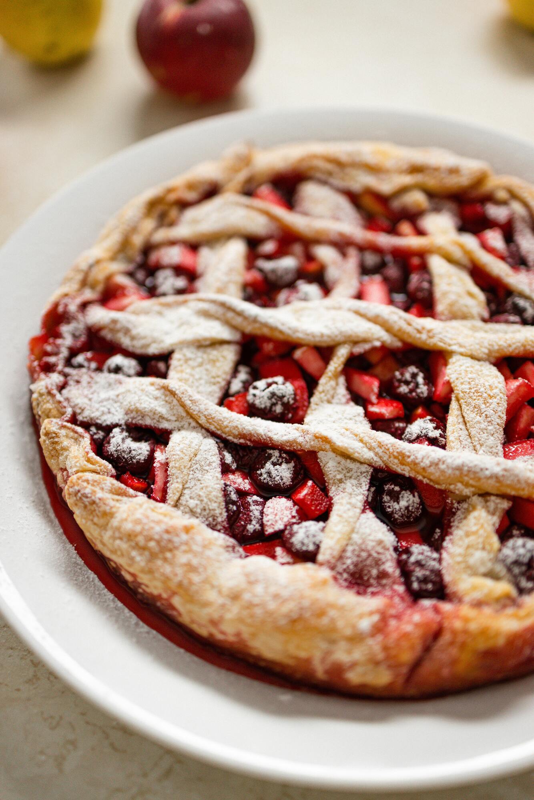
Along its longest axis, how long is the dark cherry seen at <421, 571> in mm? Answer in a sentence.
Based on the photo, the length of the dark cherry seen at <421, 571> is estimated at 19 mm.
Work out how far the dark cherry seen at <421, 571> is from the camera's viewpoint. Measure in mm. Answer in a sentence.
Along the camera's viewing axis, the dark cherry seen at <421, 571> is 368 mm out.
